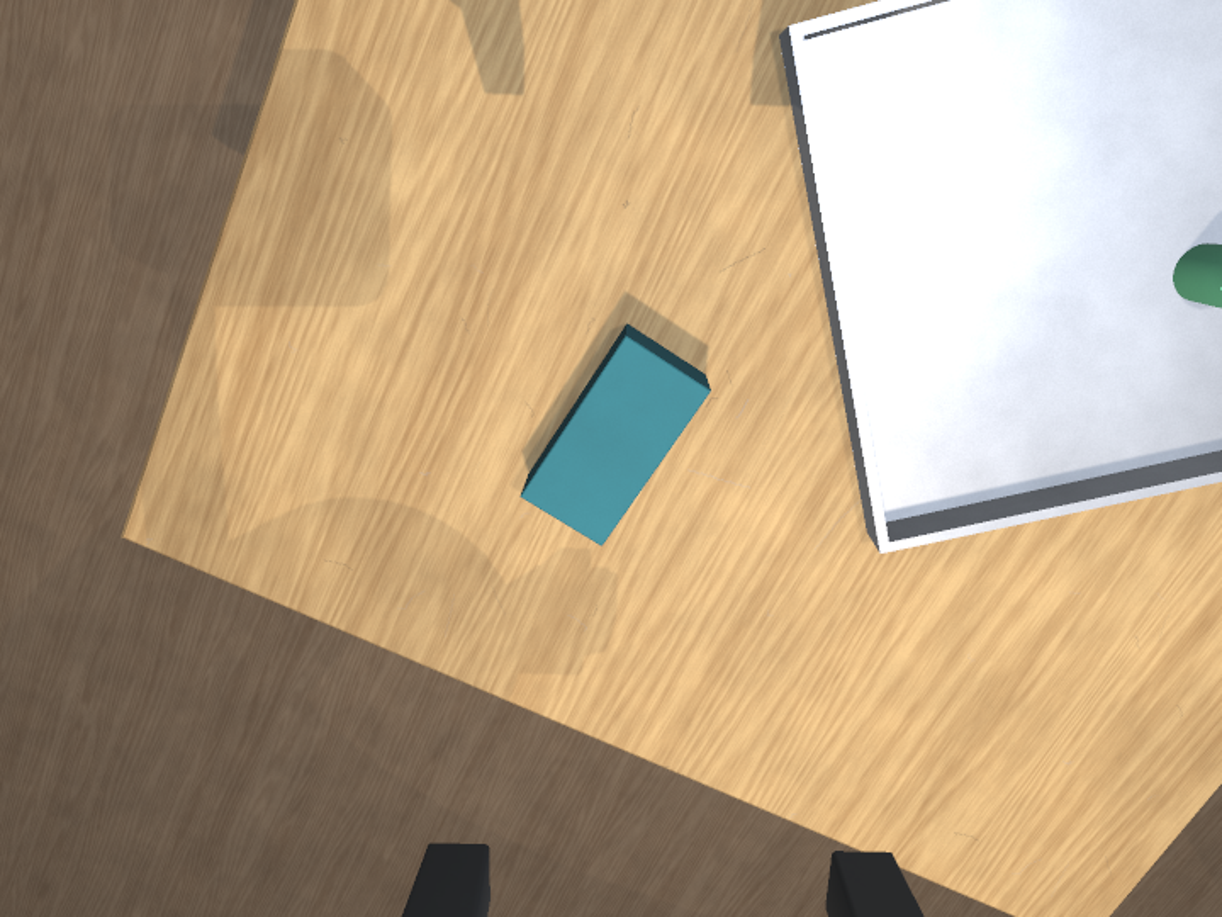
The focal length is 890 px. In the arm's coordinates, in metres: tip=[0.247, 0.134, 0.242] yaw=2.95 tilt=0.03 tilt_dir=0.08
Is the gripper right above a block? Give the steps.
Block: at (615, 435)
Spot straight below the gripper: (647, 453)
Gap right in the picture ≈ -0.013 m
Gap up in the picture ≈ 0.007 m
Picture right, in the arm's axes = (cos(yaw), sin(yaw)) = (cos(2.95), sin(2.95)) = (-0.982, 0.190)
Picture up, in the arm's axes = (-sin(yaw), cos(yaw)) = (-0.190, -0.982)
Move = gap right * picture right + gap up * picture up = -0.013 * (-0.982, 0.190) + 0.007 * (-0.190, -0.982) = (0.011, -0.009) m
Target = tip + move = (0.247, 0.134) + (0.011, -0.009) = (0.258, 0.125) m
Length of the move = sqrt(0.011^2 + (-0.009)^2) = 0.014 m
Lined up (within 0.02 m)? 0.014 < 0.02, so yes
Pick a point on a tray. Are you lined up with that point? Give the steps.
Tray: at (1015, 252)
Spot straight below the gripper: (647, 453)
Gap right in the picture ≈ 0.137 m
Gap up in the picture ≈ 0.076 m
Picture right, in the arm's axes = (cos(yaw), sin(yaw)) = (cos(2.95), sin(2.95)) = (-0.982, 0.190)
Picture up, in the arm's axes = (-sin(yaw), cos(yaw)) = (-0.190, -0.982)
Move = gap right * picture right + gap up * picture up = 0.137 * (-0.982, 0.190) + 0.076 * (-0.190, -0.982) = (-0.149, -0.049) m
Target = tip + move = (0.247, 0.134) + (-0.149, -0.049) = (0.098, 0.085) m
Length of the move = sqrt((-0.149)^2 + (-0.049)^2) = 0.157 m
Lined up (within 0.02 m)? 0.157 >= 0.02, so no
